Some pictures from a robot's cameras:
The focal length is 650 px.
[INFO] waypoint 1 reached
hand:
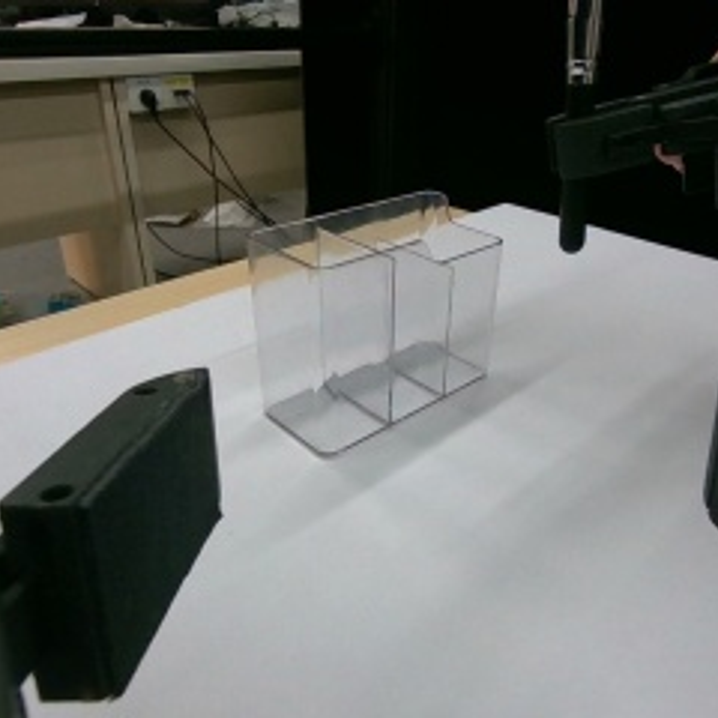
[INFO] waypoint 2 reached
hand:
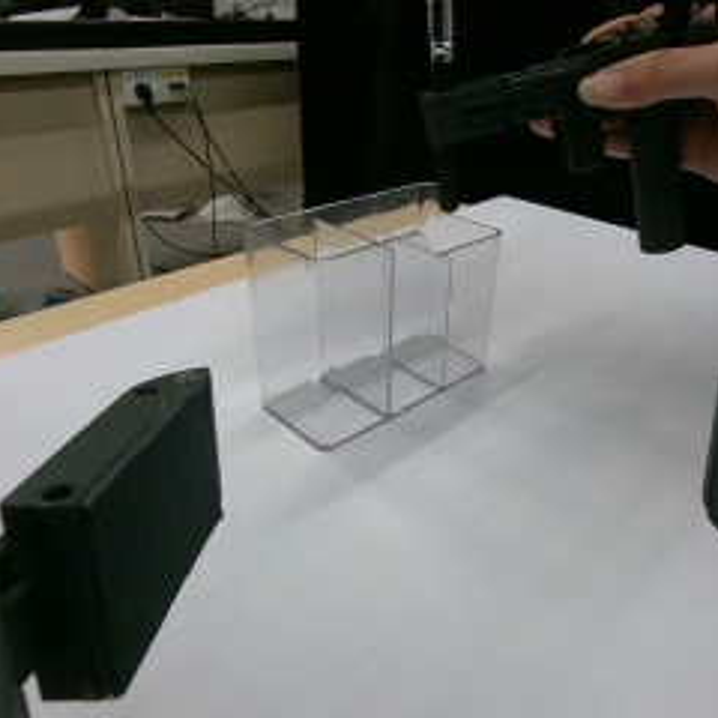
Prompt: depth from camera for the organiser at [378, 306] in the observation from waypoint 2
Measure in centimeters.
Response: 30.5 centimetres.

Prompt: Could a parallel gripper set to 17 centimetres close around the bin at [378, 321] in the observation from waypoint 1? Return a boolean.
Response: True

